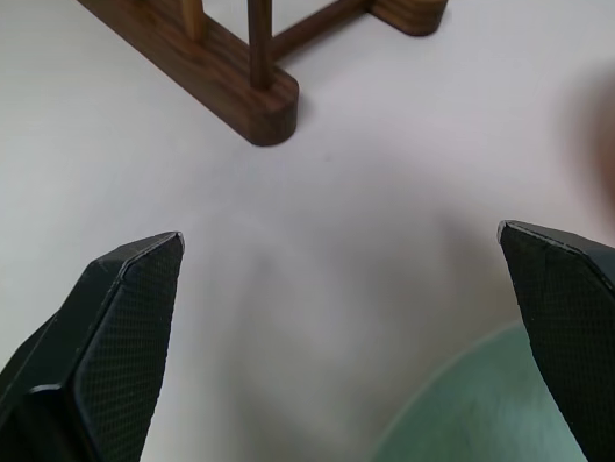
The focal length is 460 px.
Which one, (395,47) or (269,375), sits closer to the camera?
(269,375)

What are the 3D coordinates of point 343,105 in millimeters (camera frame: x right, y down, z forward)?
(15, -51, 185)

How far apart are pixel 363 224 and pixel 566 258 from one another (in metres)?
0.083

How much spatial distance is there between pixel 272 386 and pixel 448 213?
84 millimetres

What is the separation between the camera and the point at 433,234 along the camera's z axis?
0.157 meters

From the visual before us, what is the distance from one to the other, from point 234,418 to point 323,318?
0.123 ft

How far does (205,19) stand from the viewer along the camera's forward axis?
18.4 cm

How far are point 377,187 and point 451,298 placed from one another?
0.047 metres

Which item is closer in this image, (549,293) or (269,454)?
(549,293)

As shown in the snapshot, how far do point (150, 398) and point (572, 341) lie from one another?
0.072 metres

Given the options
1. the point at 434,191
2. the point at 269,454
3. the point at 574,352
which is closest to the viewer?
the point at 574,352

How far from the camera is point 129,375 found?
0.233ft

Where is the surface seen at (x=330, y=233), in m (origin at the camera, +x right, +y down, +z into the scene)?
(0.008, 0.001, 0.155)

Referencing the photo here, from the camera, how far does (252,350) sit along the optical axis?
13.1cm

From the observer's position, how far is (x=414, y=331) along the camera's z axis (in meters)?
0.137

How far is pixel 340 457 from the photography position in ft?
0.384

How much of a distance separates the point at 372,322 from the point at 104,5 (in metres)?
0.181

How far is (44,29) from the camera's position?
0.669ft

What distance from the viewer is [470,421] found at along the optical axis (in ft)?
0.385

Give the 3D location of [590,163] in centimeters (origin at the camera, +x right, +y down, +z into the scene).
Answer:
(10.8, -2.6, 17.5)

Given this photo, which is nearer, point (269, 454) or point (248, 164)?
point (269, 454)

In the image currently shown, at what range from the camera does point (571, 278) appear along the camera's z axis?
7.7cm

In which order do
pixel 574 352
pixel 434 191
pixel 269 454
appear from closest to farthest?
pixel 574 352 < pixel 269 454 < pixel 434 191
